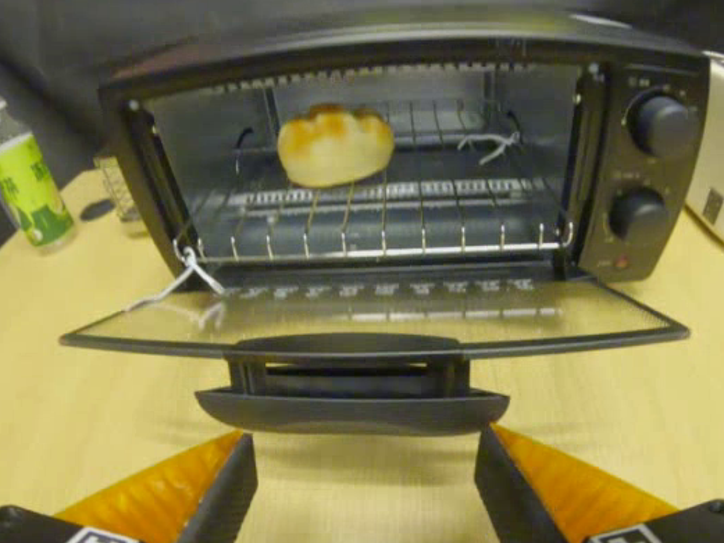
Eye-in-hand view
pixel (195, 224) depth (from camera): 29.9 cm
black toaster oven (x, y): (632, 160)
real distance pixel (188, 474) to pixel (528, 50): 23.8 cm
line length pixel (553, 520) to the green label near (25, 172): 51.0 cm
